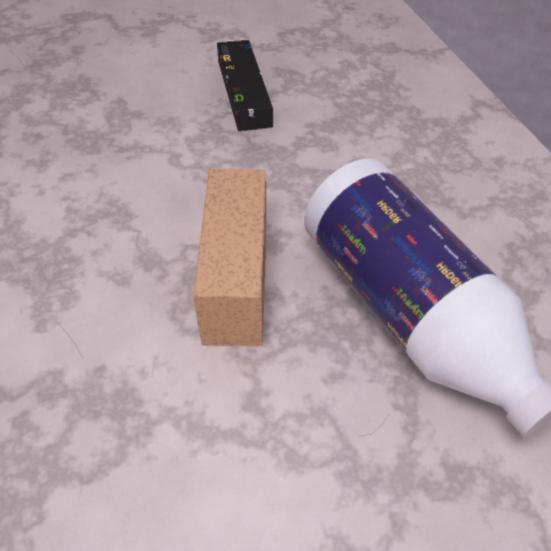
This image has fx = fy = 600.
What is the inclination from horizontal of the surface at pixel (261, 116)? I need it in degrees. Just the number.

90

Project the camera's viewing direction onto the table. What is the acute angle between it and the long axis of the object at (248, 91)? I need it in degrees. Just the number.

12

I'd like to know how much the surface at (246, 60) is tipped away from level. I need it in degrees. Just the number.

0

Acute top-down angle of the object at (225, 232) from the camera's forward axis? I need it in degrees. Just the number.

1

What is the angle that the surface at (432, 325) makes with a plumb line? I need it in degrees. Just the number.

37

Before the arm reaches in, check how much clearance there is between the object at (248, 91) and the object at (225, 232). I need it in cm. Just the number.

10.3

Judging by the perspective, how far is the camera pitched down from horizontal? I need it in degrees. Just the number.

51

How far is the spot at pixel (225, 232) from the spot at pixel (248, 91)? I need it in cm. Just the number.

19.0

